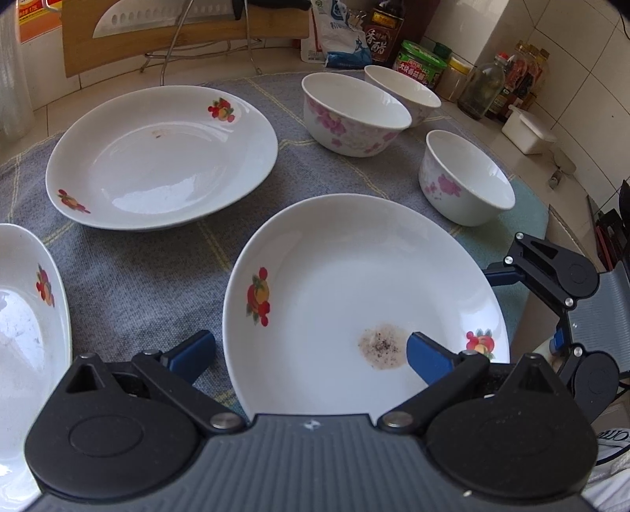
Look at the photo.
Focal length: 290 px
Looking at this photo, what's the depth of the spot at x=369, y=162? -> About 277 mm.
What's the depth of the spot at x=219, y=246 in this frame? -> About 182 mm.
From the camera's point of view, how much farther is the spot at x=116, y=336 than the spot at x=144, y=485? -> About 98 mm.
